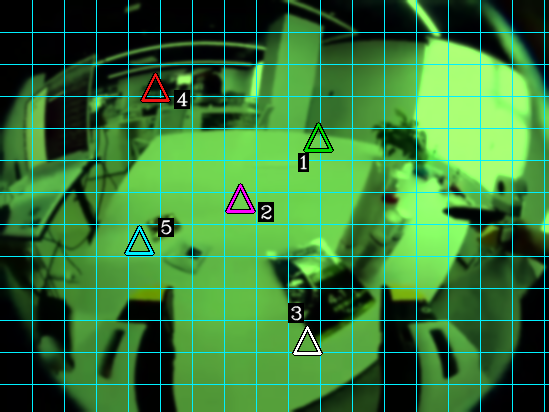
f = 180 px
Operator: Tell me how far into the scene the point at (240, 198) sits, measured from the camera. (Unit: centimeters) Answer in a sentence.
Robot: It's about 42.3 centimetres away.
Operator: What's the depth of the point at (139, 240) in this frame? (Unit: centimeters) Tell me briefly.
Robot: Close to 25.9 centimetres.
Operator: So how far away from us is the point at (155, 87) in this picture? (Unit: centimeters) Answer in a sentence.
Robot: That's 321.2 centimetres.
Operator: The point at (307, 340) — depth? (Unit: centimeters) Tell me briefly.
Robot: Around 17.9 centimetres.
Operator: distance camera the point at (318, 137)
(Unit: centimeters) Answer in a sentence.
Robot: The depth is 117.2 centimetres.
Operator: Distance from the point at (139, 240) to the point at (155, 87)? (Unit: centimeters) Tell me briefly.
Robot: approx 526.6 centimetres
